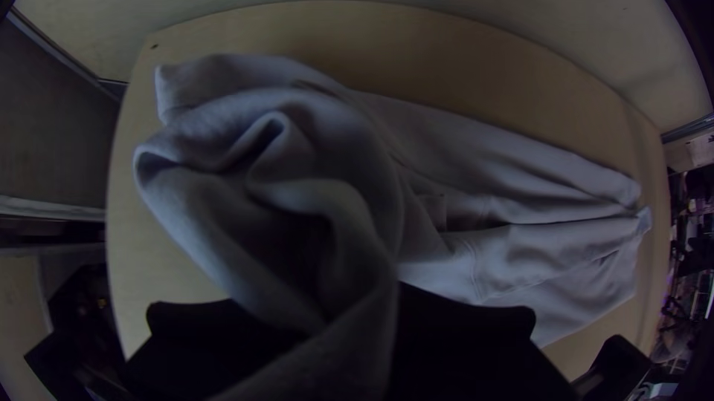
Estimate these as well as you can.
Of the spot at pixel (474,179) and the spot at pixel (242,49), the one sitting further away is the spot at pixel (242,49).
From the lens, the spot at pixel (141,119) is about 7.0 in away.
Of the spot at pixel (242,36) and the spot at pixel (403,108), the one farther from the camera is the spot at pixel (242,36).
